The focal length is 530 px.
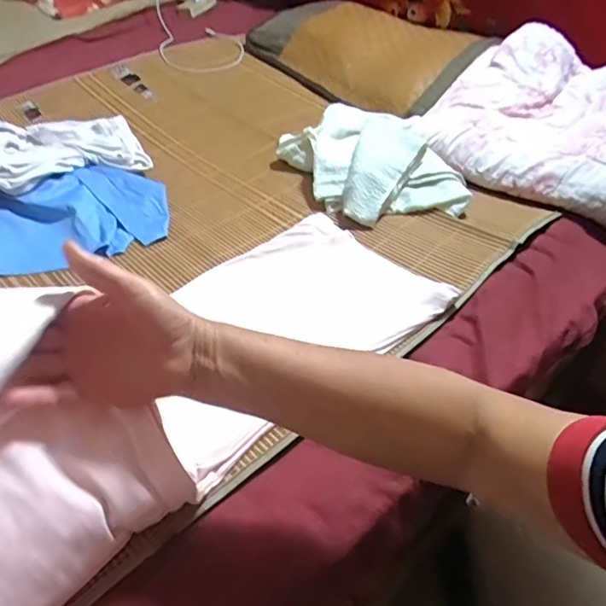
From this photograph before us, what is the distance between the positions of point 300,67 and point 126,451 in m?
1.12

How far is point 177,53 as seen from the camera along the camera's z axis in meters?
1.36

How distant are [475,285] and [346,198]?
0.794 feet

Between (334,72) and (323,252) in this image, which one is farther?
(334,72)

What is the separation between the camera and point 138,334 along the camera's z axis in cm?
39.2

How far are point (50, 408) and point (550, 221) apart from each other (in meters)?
0.66

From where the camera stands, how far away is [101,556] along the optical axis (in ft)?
1.27

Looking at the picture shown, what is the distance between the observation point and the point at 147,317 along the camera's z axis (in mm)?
391

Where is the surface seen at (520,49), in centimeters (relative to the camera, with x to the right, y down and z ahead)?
(40.0, -46.7, 97.7)

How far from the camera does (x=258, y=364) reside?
0.40m

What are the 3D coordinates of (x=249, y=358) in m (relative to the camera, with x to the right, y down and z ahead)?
(-0.040, 0.041, 0.399)

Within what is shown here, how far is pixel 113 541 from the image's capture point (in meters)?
0.39

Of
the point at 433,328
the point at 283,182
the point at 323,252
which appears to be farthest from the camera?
the point at 283,182

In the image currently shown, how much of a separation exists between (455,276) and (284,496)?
1.219 ft

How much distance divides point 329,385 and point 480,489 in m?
0.13

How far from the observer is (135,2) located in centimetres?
165.3

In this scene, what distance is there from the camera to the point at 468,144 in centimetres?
87.7

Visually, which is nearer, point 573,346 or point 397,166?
point 573,346

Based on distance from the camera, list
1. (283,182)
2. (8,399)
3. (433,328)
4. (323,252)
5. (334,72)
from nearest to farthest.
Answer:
(8,399), (433,328), (323,252), (283,182), (334,72)

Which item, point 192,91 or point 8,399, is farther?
point 192,91

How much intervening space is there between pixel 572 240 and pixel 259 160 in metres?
0.54

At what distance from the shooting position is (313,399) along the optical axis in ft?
1.29

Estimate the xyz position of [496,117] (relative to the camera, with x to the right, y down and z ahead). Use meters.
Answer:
(0.330, -0.317, 0.906)
